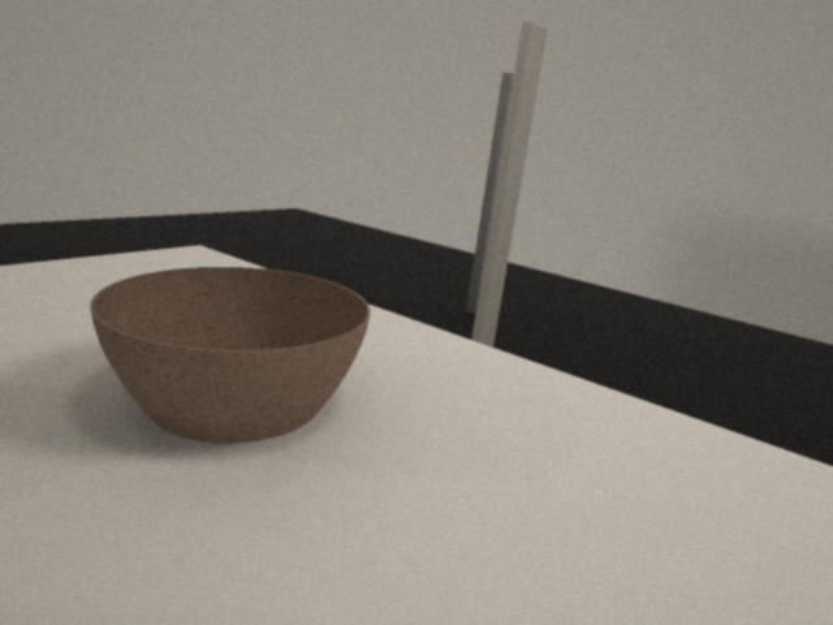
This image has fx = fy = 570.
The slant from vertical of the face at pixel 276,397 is 21 deg.
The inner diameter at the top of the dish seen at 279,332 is 0.120m.
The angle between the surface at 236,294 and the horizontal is 74 deg.
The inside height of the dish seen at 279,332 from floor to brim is 0.046m.
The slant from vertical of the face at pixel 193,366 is 10 deg.
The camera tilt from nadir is 72 deg.
